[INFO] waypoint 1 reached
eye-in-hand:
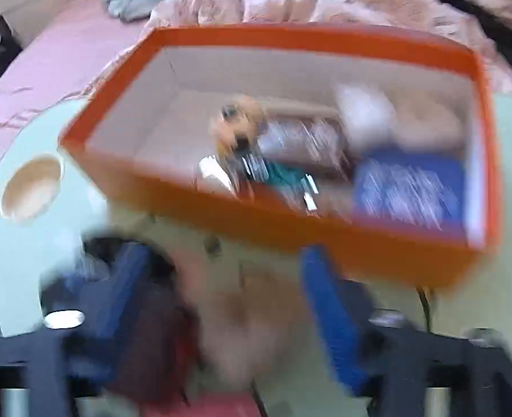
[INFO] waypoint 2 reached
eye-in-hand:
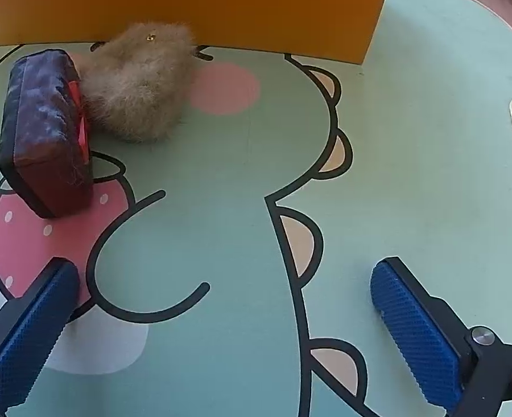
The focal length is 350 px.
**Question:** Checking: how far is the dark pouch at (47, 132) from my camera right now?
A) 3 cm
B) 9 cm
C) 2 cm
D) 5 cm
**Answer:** B) 9 cm

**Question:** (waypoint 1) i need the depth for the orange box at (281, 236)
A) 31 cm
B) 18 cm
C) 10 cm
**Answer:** B) 18 cm

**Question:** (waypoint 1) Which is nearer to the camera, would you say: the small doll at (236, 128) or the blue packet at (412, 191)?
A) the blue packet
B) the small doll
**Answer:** A) the blue packet

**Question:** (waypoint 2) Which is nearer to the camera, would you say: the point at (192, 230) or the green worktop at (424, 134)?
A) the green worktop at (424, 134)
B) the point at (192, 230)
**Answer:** B) the point at (192, 230)

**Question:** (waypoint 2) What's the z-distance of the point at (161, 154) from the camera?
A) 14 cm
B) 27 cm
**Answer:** A) 14 cm

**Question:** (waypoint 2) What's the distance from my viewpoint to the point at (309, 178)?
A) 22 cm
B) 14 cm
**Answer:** B) 14 cm

